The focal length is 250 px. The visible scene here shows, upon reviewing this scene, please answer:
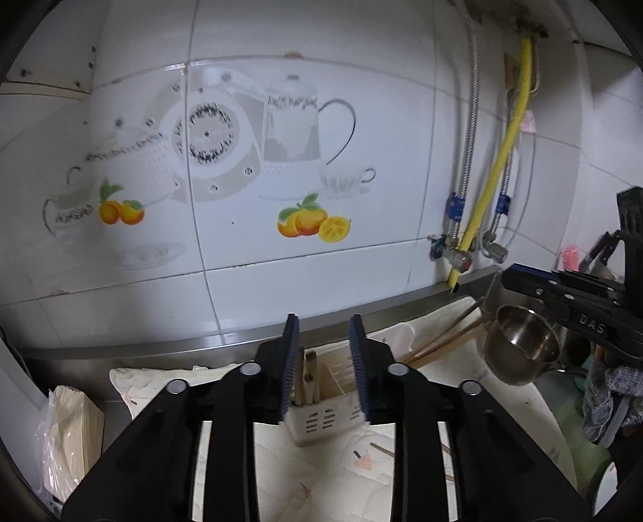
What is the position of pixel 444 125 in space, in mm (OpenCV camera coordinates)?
(187, -208, 311)

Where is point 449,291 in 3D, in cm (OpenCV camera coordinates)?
(26.1, 6.7, 46.8)

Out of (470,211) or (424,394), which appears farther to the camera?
(470,211)

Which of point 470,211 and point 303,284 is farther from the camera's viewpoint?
point 470,211

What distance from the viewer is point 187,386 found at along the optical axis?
67 mm

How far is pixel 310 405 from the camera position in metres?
0.221

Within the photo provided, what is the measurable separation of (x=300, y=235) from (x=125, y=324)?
0.295 meters

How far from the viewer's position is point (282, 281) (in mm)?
338

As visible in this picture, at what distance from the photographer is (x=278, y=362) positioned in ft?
0.294

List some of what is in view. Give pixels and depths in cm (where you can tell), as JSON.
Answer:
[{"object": "gap you see wooden chopsticks", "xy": [308, 378]}, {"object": "loose chopstick", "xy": [382, 450], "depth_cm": 27.4}, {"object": "cloth", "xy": [137, 386], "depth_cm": 26.0}, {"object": "clear plastic bag", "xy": [68, 434]}, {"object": "small steel pot", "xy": [521, 345]}, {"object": "white utensil holder", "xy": [318, 422], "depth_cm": 25.4}]

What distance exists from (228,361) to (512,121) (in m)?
0.581

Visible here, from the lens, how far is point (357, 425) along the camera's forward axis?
0.309 meters

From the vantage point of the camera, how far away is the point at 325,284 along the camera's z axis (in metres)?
0.367

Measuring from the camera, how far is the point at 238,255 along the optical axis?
295 mm

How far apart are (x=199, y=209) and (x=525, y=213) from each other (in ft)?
2.129

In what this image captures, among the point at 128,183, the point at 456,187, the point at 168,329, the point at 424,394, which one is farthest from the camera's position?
the point at 456,187

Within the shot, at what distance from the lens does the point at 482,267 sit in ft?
1.737

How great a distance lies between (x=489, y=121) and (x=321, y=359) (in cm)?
49.9
